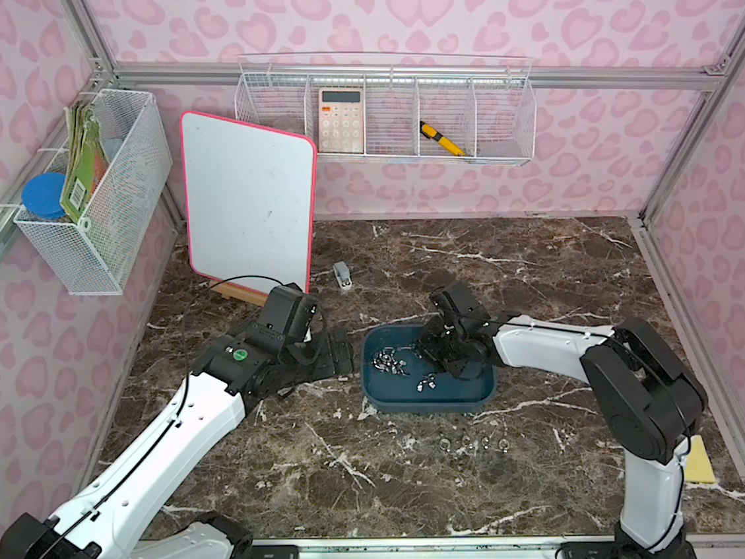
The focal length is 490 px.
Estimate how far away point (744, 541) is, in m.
0.785
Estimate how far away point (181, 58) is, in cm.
96.1
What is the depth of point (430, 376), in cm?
94.3
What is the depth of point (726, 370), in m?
1.009
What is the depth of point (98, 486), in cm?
43.3
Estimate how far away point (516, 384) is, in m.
0.946
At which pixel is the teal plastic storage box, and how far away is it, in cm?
(397, 375), 95.8 cm
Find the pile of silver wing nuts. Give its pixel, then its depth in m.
(385, 360), 0.970 m
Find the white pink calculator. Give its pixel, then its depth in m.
(341, 110), 0.963 m
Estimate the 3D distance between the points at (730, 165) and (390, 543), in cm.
96.2
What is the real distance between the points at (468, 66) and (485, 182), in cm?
30.8
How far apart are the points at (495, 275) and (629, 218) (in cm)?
41.7
